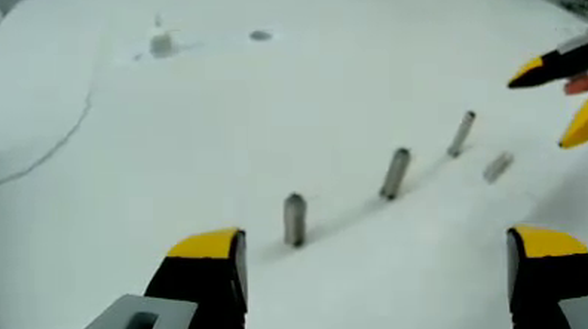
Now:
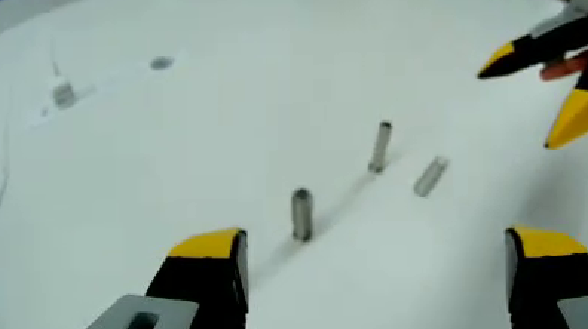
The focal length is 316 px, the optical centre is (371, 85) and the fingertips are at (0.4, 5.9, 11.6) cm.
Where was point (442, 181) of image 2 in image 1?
[505, 172]
